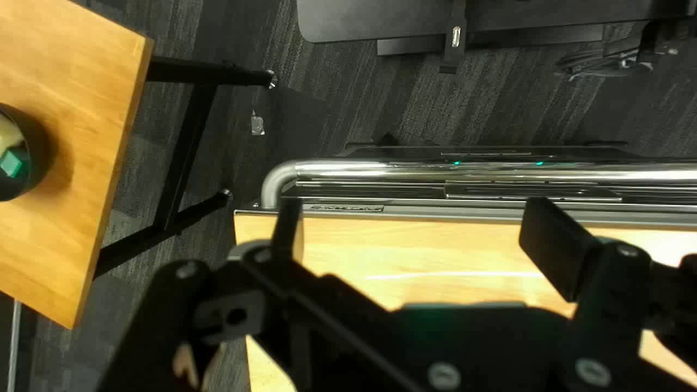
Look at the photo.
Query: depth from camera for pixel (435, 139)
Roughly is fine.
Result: approx. 1.2m
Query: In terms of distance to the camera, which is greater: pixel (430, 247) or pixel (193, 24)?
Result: pixel (193, 24)
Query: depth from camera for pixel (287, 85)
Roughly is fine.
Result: approx. 1.3m
